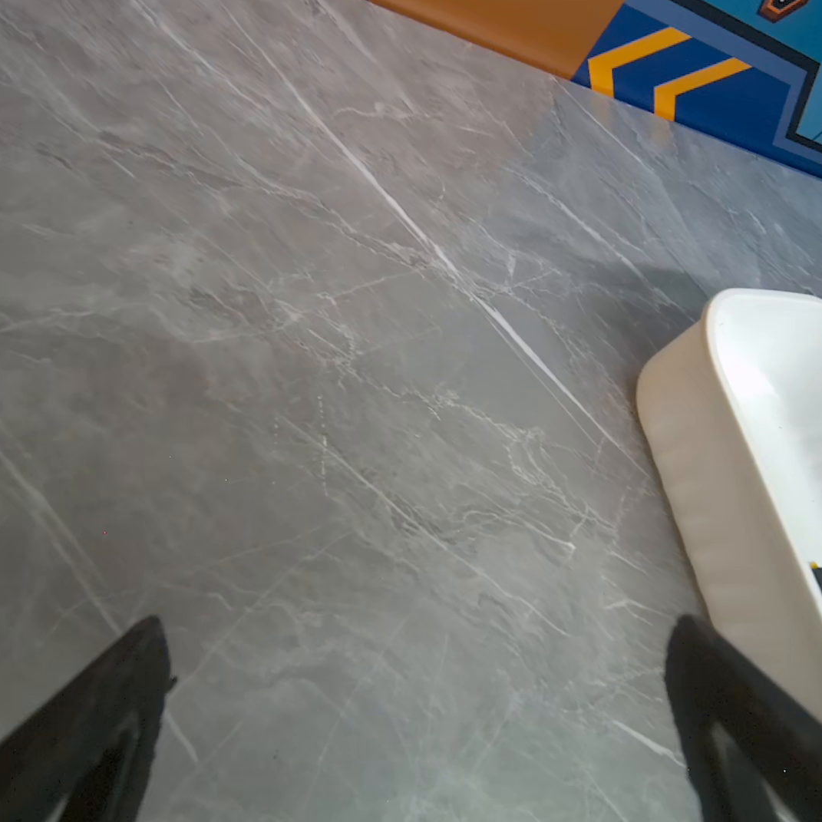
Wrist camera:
Test item: indicate whether the white bin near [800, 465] is located left or right of the gripper.
=> Right.
Does the TCP fall short of the white bin after 10cm along its heading?
=> Yes.
